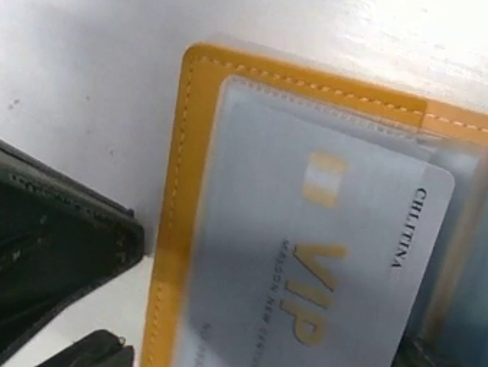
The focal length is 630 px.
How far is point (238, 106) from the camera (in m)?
0.149
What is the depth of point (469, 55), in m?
0.130
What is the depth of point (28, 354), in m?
0.213
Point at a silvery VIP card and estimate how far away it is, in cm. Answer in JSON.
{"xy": [324, 203], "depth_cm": 14.3}
